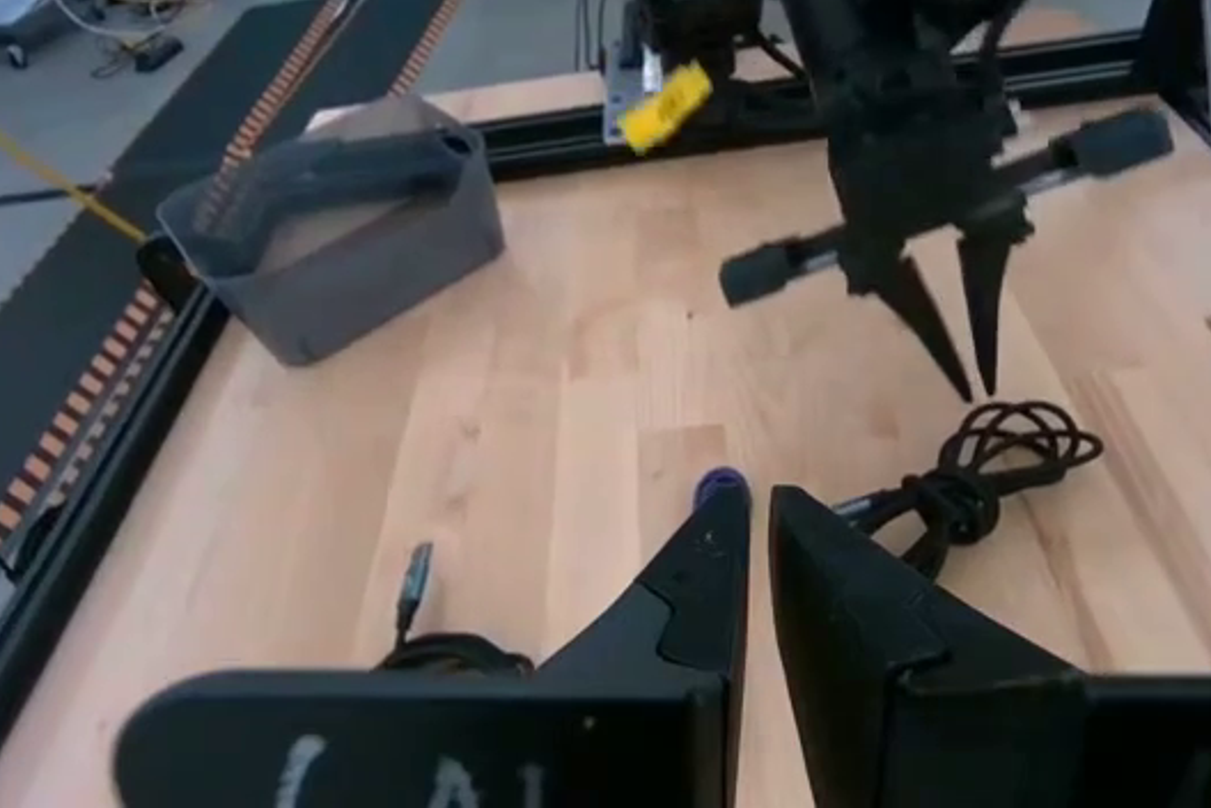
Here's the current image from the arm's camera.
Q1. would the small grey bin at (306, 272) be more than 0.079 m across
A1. Yes

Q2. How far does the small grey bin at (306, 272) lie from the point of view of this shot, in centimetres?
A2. 45.2 cm or so.

